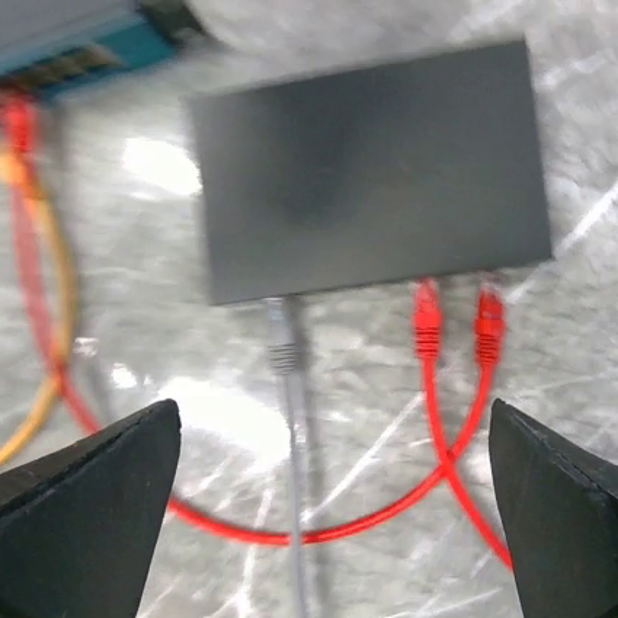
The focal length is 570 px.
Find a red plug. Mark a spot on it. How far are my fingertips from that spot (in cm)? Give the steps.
Where the fingertips would meet: at (330, 417), depth ~ 14.9 cm
Red plug: at (429, 316), depth ~ 26.2 cm
Forward = object depth - fingertip depth = 26.2 - 14.9 = 11.3 cm
Right of the fingertips ~ 4.1 cm
Down from the fingertips ~ -3.2 cm
Distance = sqrt(forward**2 + right**2 + down**2) = sqrt(11.3**2 + 4.1**2 + (-3.2)**2) = 12.4 cm
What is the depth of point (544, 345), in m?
0.275
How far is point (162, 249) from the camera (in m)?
0.300
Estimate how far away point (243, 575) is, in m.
0.298
